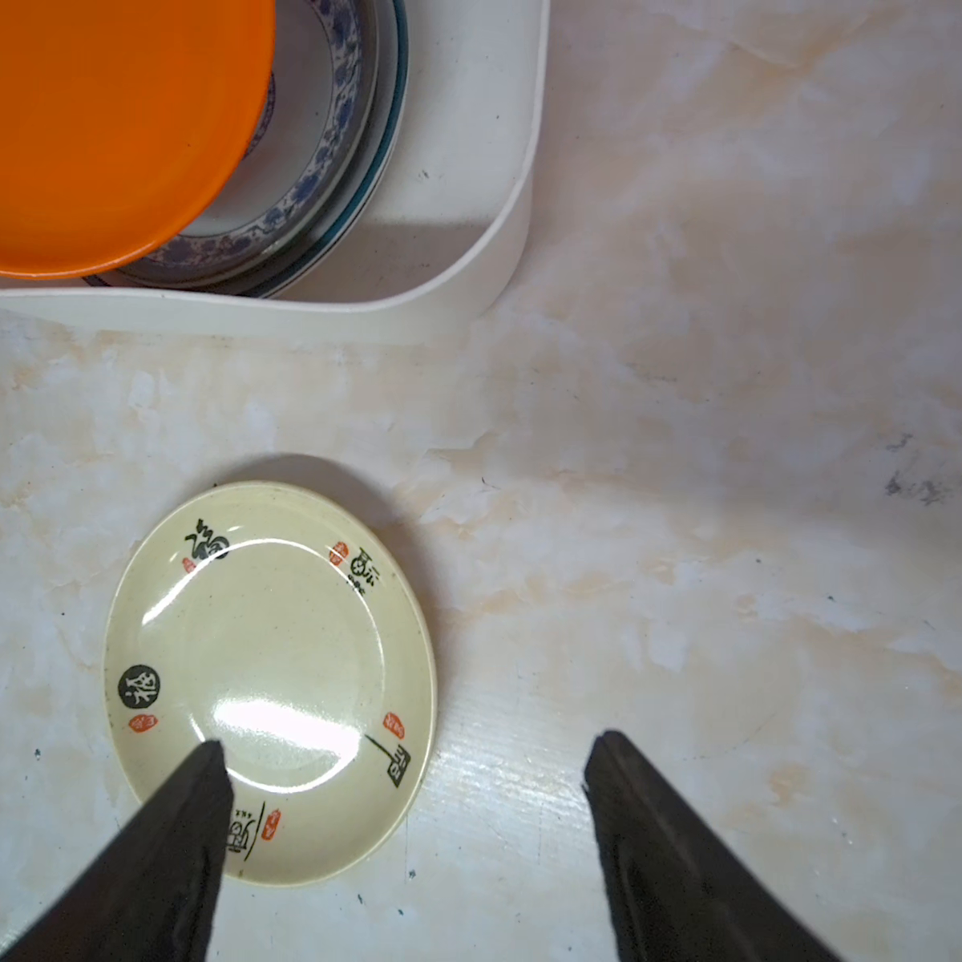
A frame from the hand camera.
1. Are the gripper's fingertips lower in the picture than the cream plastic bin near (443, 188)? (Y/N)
Y
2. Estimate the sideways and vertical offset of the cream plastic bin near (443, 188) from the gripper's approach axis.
0.7 in right, then 3.2 in up
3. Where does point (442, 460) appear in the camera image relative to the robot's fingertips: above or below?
Above
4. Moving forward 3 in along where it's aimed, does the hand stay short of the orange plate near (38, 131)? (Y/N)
Y
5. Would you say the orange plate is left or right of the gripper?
Left
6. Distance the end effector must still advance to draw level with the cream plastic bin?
7.4 in
